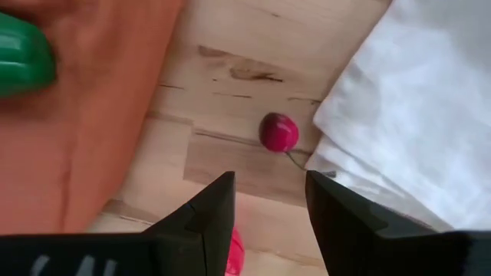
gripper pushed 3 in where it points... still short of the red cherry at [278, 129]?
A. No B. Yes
A. No

